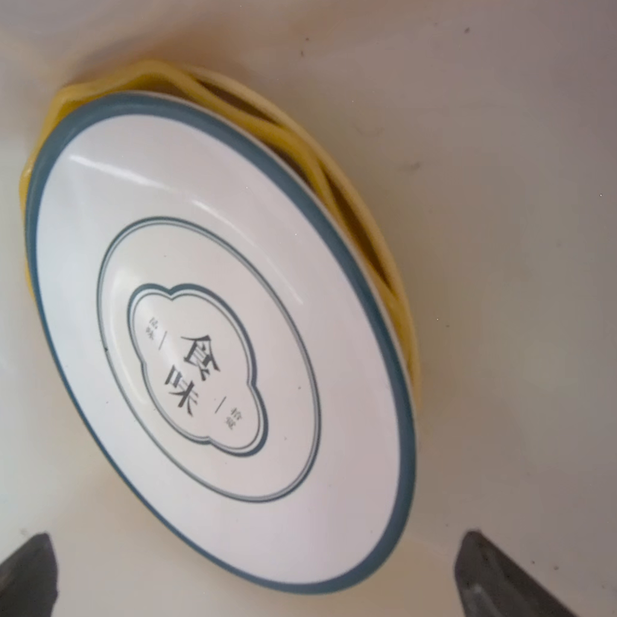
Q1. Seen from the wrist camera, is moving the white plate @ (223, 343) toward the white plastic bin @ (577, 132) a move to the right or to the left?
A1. right

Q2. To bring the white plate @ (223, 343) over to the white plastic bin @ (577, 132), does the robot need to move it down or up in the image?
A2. up

